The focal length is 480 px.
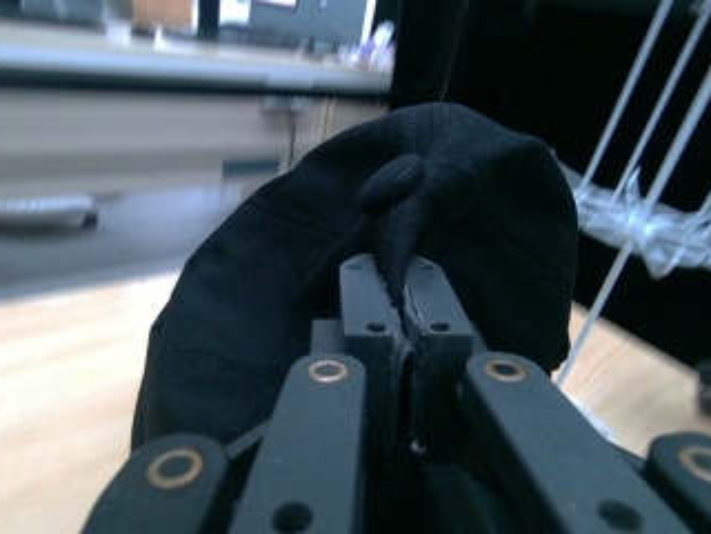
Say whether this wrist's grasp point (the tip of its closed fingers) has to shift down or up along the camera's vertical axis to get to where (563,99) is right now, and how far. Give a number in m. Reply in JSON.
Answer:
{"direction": "up", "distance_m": 0.404}

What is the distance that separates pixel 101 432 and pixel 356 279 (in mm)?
332

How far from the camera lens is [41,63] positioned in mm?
1082

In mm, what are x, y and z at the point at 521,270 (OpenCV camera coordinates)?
(52, 1, 153)

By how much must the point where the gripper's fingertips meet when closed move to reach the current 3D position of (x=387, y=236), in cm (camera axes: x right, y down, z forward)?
(0.3, -1.5, 0.2)

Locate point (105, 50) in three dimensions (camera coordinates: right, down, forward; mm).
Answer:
(-625, -541, 1172)

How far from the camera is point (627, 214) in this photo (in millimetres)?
347

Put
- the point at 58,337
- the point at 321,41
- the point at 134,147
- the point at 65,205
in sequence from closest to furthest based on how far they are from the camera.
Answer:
the point at 58,337 < the point at 134,147 < the point at 65,205 < the point at 321,41

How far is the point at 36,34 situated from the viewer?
1177 mm

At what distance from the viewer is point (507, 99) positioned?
4.246 ft

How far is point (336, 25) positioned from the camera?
2003mm

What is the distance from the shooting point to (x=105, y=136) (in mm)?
1294

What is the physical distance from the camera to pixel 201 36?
1.592 m

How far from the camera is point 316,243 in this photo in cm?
16.5

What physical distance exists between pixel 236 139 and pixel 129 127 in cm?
32.6

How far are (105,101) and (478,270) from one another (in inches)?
53.90

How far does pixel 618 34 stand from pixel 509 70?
290 millimetres

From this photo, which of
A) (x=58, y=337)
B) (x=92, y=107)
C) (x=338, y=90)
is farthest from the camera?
(x=338, y=90)

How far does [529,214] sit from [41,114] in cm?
138.0

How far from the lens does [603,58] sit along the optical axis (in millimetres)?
1060

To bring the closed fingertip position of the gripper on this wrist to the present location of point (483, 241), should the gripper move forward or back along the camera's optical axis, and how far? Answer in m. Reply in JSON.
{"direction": "forward", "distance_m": 0.039}

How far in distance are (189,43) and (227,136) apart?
0.299 metres

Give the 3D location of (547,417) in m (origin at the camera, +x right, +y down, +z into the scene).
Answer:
(0.025, 0.019, 0.063)

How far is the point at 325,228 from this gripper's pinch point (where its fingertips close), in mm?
59

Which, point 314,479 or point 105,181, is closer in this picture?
point 314,479

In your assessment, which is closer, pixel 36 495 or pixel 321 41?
pixel 36 495
